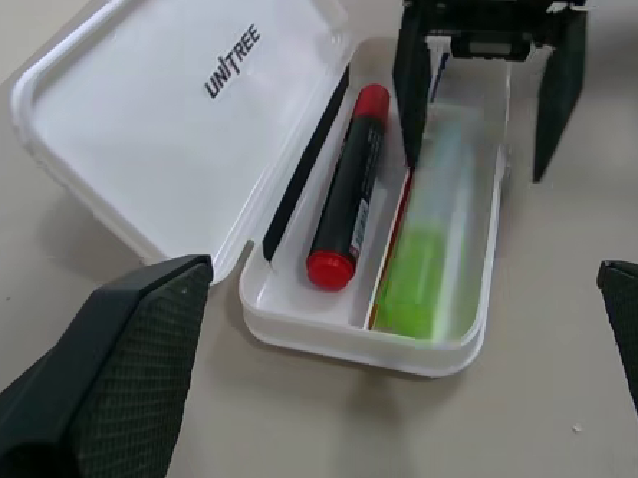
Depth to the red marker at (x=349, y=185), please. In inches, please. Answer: approximately 9.6 in
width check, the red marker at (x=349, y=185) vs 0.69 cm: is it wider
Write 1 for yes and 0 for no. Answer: 1
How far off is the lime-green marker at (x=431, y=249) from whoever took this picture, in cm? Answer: approximately 22.7 cm
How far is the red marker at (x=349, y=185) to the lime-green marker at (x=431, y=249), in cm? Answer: approximately 4.6 cm
